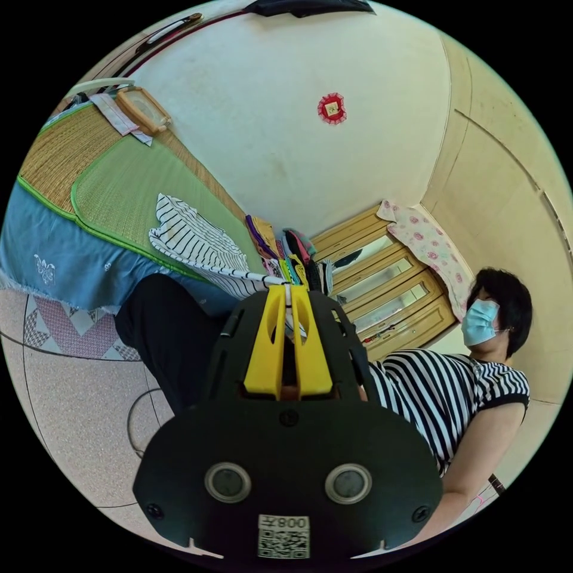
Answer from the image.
**Checking: how far is the wooden cabinet located at (388,293) from my camera right now? Report lengths in meters. Leave out the unit.**
2.43

**The spot at pixel (410,216) closer than the striped long sleeve located at (197,236)? Return a boolean.**
False

**What's the 3D distance the wooden cabinet located at (388,293) to the spot at pixel (326,215)? Report lengths in meters. Leave out the unit.**
1.67

**What is the distance between the camera and the spot at pixel (397,184)? Report lengths in meters. Leave out the unit.**
2.40

**how far apart the spot at pixel (343,175) and the striped long sleeve located at (197,236)
Report lengths in meters. Leave out the unit.**
2.20

**Estimate the distance from the camera to the spot at pixel (329,245). Report lengths in meters. Leave out the unit.**
2.90

**Along the viewing direction, how far away is the spot at pixel (343,175)? Report lengths in meters. Leave out the unit.**
1.98

**I'm trying to tell which is farther from the camera, the spot at pixel (401,215) or the spot at pixel (342,148).**
spot at pixel (401,215)

